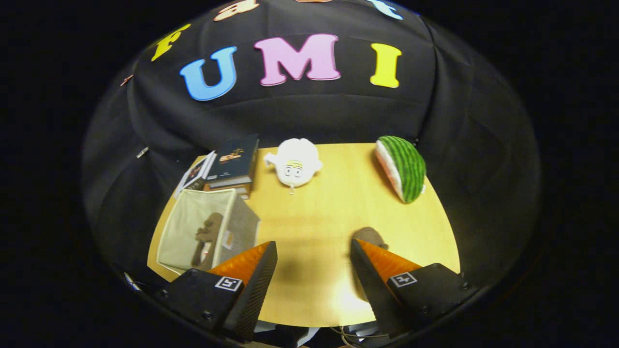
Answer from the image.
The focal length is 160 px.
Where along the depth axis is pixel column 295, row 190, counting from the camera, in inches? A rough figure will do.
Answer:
About 21 in from the camera.
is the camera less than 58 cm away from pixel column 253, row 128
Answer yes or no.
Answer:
no
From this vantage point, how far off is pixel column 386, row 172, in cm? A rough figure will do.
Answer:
I'd estimate 49 cm.
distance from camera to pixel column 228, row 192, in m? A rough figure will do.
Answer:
It's 0.33 m away.
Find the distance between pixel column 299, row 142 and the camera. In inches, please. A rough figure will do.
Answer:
Roughly 22 in from the viewpoint.
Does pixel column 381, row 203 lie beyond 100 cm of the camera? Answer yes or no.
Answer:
no
